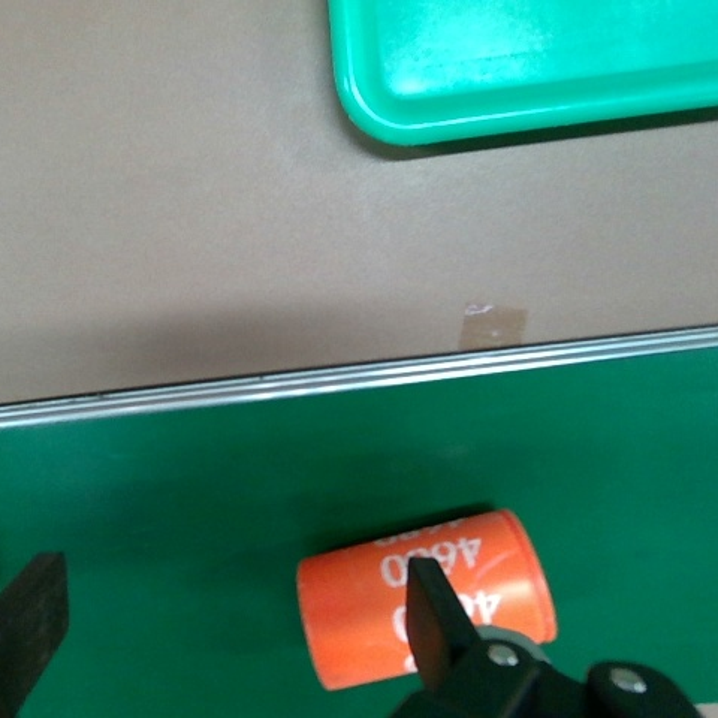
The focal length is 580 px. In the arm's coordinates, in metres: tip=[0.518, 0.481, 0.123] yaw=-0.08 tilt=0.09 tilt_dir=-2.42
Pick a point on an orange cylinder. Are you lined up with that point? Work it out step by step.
Orange cylinder: pixel (352, 590)
Where the gripper would land: (260, 489)
Gap right in the picture ~ 0.033 m
Gap up in the picture ~ -0.023 m
Picture right, in the arm's axes = (cos(yaw), sin(yaw)) = (cos(-0.08), sin(-0.08)) = (0.997, -0.080)
Picture up, in the arm's axes = (-sin(yaw), cos(yaw)) = (0.080, 0.997)
Move = gap right * picture right + gap up * picture up = 0.033 * (0.997, -0.080) + (-0.023) * (0.080, 0.997) = (0.031, -0.026) m
Goal = tip + move = (0.518, 0.481) + (0.031, -0.026) = (0.549, 0.455) m
Distance to move = sqrt(0.031**2 + (-0.026)**2) = 0.040 m
Lined up (within 0.02 m)? 0.040 >= 0.02, so no
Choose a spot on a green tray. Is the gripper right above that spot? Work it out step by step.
Green tray: pixel (428, 71)
Where the gripper would land: (260, 489)
Gap right in the picture ~ 0.070 m
Gap up in the picture ~ 0.166 m
Picture right, in the arm's axes = (cos(yaw), sin(yaw)) = (cos(-0.08), sin(-0.08)) = (0.997, -0.080)
Picture up, in the arm's axes = (-sin(yaw), cos(yaw)) = (0.080, 0.997)
Move = gap right * picture right + gap up * picture up = 0.070 * (0.997, -0.080) + 0.166 * (0.080, 0.997) = (0.083, 0.160) m
Goal = tip + move = (0.518, 0.481) + (0.083, 0.160) = (0.601, 0.641) m
Distance to move = sqrt(0.083**2 + 0.160**2) = 0.180 m
Lined up (within 0.02 m)? 0.180 >= 0.02, so no
